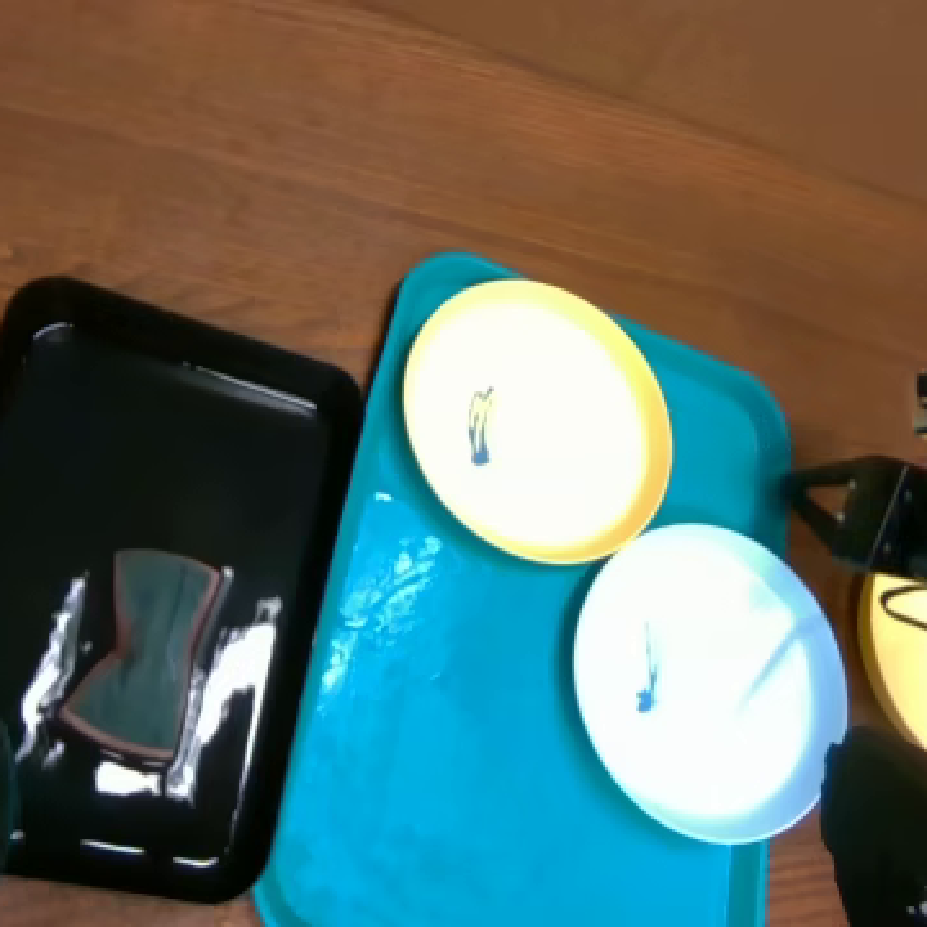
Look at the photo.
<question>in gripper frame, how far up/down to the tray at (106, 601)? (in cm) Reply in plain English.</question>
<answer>For the arm to point straight at the tray at (106, 601), its up/down shift in the gripper's frame is 17.2 centimetres down.</answer>
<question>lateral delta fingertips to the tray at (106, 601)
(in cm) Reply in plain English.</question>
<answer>Measured left/right from the fingertips, the tray at (106, 601) sits 15.7 centimetres left.</answer>
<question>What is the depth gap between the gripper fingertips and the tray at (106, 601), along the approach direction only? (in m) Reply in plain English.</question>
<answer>Ignoring sideways offset, the tray at (106, 601) is ahead of the fingertips along the tool axis by 0.273 metres.</answer>
